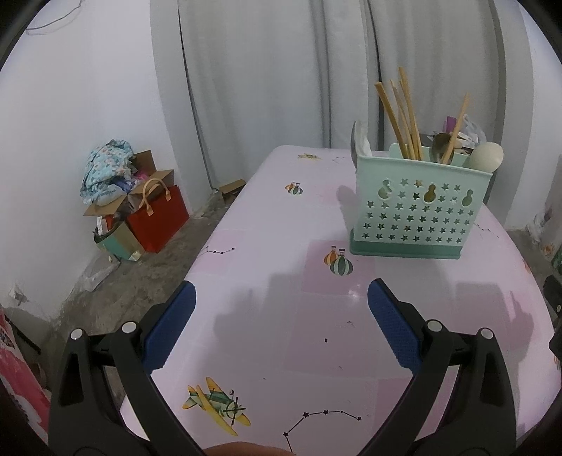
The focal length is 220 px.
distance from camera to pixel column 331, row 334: 8 inches
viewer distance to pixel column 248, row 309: 9 inches
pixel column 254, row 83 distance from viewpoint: 37 inches
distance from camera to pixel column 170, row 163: 44 inches
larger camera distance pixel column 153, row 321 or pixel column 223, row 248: Pixel column 223, row 248
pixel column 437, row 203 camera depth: 8 inches
